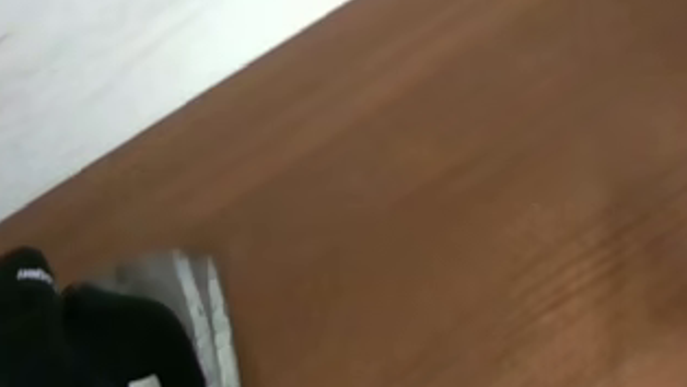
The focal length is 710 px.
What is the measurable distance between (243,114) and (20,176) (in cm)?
22.8

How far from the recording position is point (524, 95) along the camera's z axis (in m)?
0.66

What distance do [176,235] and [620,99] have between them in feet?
1.39

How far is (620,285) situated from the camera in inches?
21.08

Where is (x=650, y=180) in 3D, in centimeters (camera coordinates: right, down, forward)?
(25.4, -1.1, 57.7)

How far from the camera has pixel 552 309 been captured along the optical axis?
53.9cm

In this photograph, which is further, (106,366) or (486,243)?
(486,243)

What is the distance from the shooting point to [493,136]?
2.097 feet

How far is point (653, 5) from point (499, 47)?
0.15 m

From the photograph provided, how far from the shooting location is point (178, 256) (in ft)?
1.94

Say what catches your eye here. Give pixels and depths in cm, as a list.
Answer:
- black garment [42, 377]: 50.4 cm

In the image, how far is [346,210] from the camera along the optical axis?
0.63 meters

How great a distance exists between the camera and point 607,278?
0.54 m

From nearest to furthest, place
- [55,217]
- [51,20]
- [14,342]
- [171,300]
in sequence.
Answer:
[14,342] → [171,300] → [51,20] → [55,217]

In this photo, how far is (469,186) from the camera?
61.6cm

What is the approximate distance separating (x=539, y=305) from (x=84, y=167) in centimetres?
47.7

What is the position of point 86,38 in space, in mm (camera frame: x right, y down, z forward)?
(-234, -142, 651)
